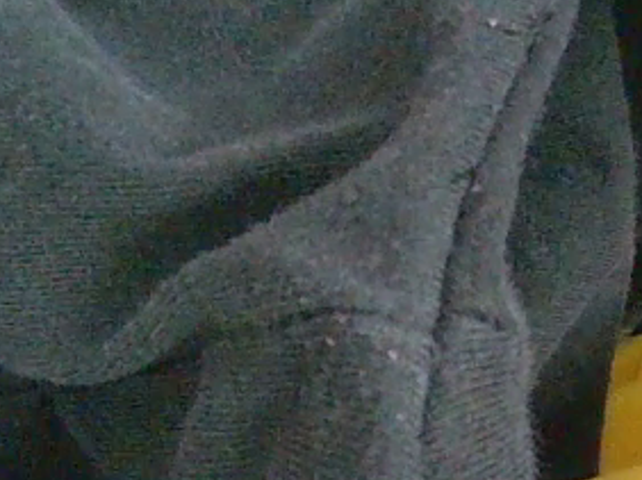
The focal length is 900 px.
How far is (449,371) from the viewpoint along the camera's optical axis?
2.77 inches

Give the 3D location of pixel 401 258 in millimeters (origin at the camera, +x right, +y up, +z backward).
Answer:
(7, -2, -72)

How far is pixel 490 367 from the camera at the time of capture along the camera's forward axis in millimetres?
72

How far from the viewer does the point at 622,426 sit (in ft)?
0.466

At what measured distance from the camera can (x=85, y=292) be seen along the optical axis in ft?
0.325

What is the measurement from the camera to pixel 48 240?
0.101 m

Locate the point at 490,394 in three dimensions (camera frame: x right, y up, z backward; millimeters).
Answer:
(14, -13, -72)

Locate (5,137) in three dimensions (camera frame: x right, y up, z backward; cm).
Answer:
(-3.5, 1.1, -10.6)

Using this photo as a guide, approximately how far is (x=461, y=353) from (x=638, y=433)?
8.4 cm

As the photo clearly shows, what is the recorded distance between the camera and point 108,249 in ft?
0.323

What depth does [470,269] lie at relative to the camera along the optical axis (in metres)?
0.074

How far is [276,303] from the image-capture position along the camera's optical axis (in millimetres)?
74

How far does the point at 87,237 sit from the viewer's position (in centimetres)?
9.9
